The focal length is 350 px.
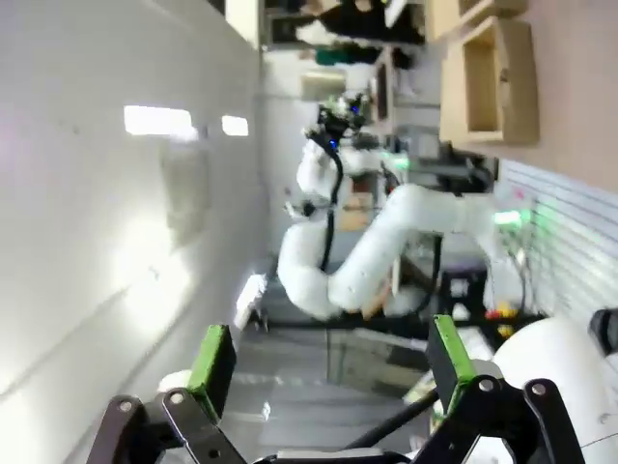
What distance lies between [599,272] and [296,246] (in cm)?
79.0

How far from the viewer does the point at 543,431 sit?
0.069 meters

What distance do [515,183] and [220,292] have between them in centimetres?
347.7

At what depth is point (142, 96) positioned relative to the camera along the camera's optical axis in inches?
94.66

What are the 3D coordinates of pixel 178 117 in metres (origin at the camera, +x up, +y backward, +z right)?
(1.146, -3.038, -1.232)

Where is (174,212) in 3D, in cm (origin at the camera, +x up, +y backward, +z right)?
(24.4, -300.1, -120.5)

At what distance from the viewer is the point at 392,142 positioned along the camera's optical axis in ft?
9.469

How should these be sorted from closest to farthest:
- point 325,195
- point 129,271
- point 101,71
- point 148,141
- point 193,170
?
point 325,195 → point 101,71 → point 129,271 → point 148,141 → point 193,170

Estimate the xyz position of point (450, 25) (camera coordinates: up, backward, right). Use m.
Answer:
(0.526, -0.710, 0.348)

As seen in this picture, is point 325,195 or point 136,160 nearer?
point 325,195

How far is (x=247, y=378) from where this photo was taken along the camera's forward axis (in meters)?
3.738

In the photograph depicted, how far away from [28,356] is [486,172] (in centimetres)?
297.8

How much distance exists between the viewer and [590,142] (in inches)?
15.79

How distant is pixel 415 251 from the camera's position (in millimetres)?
2567

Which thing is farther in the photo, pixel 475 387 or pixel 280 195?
pixel 280 195

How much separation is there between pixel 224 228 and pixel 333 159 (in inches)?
133.56

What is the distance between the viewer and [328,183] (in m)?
1.129

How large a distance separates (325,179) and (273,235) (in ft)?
18.135

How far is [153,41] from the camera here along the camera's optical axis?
2.441m

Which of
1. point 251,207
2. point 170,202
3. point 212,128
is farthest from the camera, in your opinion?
point 251,207

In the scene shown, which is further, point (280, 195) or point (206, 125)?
point (280, 195)

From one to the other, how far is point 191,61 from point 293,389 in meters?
3.674

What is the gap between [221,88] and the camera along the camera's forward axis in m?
4.160
